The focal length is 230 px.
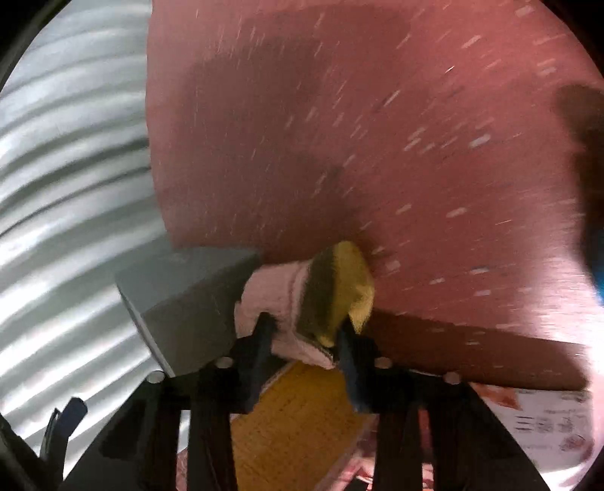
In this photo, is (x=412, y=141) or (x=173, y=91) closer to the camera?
(x=412, y=141)

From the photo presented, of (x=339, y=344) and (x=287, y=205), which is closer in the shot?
(x=339, y=344)

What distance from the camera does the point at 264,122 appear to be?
125mm

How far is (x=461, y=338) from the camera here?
97 millimetres

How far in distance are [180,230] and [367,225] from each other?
235mm

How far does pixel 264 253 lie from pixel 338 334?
0.090 meters

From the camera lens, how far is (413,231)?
9.9 centimetres

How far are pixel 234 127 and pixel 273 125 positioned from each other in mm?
39

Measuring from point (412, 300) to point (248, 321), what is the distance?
0.095 metres

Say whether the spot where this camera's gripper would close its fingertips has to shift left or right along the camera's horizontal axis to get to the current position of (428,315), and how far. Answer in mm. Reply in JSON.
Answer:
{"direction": "right", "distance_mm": 64}

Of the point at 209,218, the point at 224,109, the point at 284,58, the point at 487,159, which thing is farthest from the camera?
the point at 209,218

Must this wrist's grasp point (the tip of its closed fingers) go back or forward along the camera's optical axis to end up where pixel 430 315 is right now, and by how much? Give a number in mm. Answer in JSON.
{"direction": "back", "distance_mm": 23}

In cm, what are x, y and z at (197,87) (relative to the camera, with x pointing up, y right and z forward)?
(14.8, -9.3, 14.7)

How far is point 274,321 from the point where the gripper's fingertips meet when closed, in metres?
0.020

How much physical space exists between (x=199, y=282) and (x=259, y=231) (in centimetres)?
5.6

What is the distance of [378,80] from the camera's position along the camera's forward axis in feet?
0.258

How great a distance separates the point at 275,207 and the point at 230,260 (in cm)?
5.6

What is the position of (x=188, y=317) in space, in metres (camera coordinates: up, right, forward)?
(-0.040, -0.076, 0.136)

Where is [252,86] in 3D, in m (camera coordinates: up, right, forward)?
(0.109, -0.034, 0.118)

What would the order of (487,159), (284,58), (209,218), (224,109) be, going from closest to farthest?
1. (487,159)
2. (284,58)
3. (224,109)
4. (209,218)

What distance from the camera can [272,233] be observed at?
0.518 feet

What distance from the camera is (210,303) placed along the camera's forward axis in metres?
0.148

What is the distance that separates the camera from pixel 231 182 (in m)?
0.164

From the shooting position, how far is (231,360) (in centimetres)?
8.3

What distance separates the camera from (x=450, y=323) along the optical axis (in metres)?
0.100

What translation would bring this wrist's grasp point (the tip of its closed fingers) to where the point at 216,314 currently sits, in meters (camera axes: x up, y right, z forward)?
(-0.004, -0.063, 0.023)
